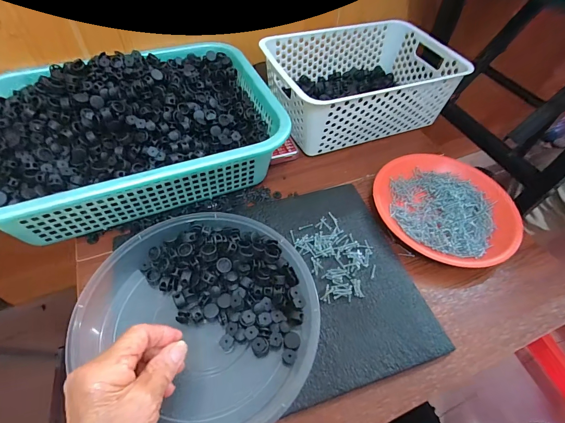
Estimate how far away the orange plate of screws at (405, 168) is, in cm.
44.5
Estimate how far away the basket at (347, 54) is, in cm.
55.8
